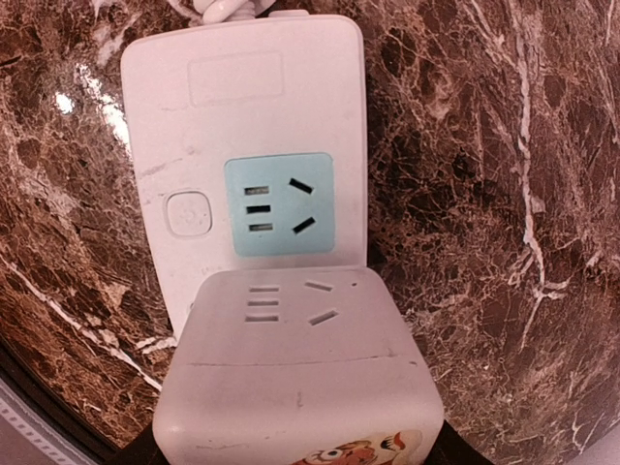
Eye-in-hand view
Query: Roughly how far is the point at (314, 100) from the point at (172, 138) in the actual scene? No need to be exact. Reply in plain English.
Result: I get 5 cm.
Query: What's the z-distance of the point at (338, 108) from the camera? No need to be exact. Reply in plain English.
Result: Around 9 cm.
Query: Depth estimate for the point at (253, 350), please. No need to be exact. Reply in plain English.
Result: Maybe 6 cm.
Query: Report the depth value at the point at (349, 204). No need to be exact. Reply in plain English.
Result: Maybe 11 cm.
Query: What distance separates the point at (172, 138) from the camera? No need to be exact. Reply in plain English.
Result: Close to 10 cm.
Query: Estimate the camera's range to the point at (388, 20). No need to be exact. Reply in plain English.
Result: I'd say 11 cm.
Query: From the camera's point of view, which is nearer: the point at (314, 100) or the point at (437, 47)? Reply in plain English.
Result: The point at (314, 100), I think.
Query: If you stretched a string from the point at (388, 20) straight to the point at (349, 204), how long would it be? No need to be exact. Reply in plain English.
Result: 8 cm or so.
